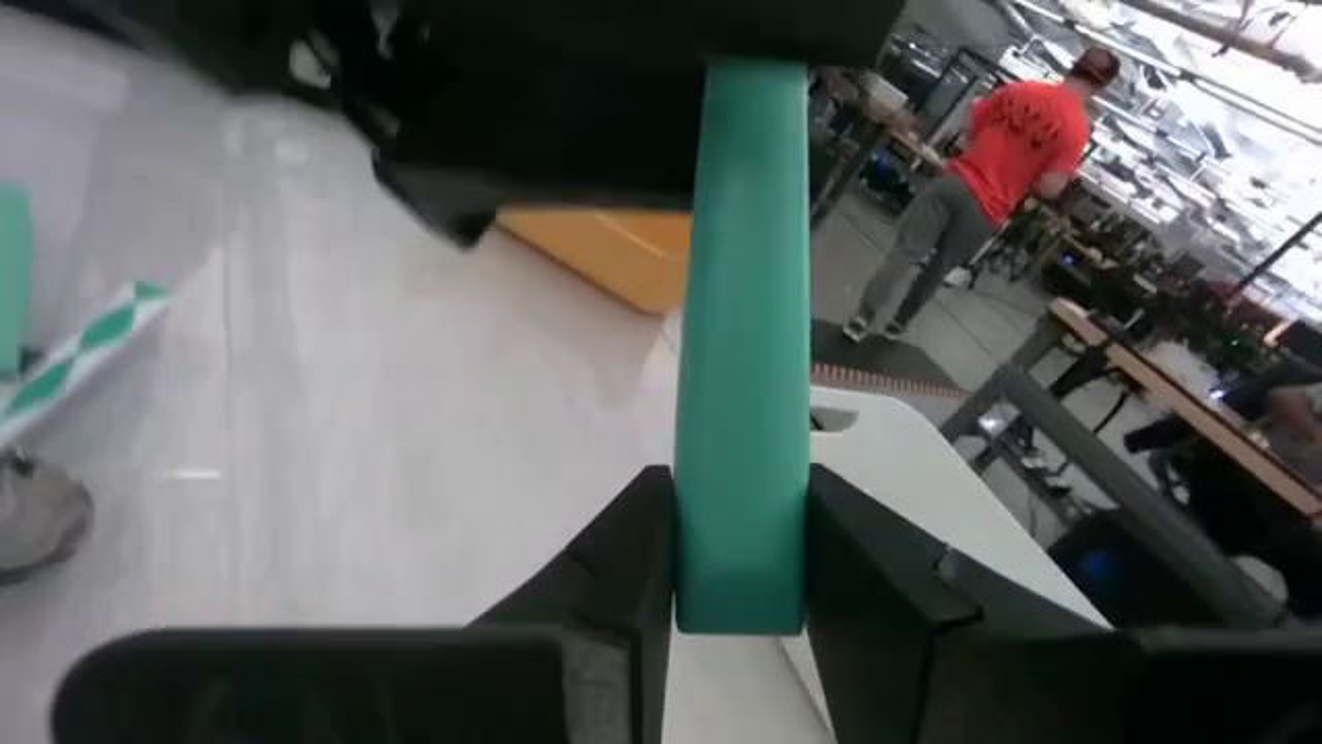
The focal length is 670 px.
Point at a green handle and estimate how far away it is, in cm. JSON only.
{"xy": [742, 559], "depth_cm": 8.9}
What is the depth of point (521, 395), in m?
0.358
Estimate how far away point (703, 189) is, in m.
0.105
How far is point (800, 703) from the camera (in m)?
0.298
